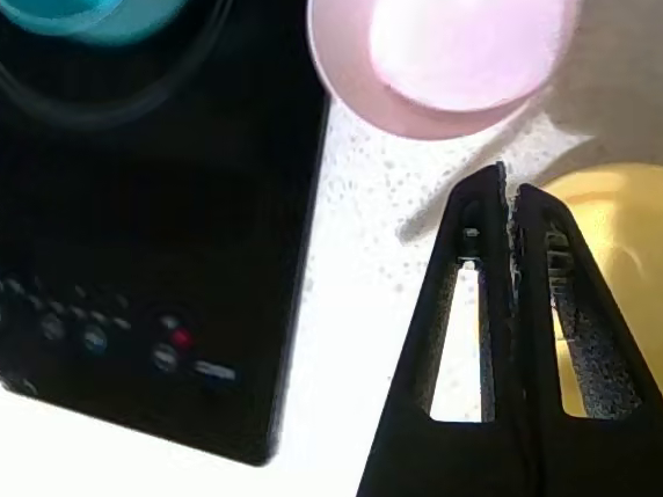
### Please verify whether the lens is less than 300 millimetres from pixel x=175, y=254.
no

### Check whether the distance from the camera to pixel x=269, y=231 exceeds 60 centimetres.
no

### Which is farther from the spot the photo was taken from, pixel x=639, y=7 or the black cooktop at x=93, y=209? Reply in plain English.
Looking at pixel x=639, y=7 and the black cooktop at x=93, y=209, the one further back is the black cooktop at x=93, y=209.

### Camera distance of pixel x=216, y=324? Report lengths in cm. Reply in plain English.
The distance between the lens and pixel x=216, y=324 is 40.7 centimetres.

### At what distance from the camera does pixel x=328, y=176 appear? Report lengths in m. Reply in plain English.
From the viewpoint of this photo, pixel x=328, y=176 is 0.385 metres away.

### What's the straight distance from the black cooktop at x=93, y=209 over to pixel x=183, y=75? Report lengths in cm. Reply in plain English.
Taking depth into account, the black cooktop at x=93, y=209 and pixel x=183, y=75 are 9.2 centimetres apart.

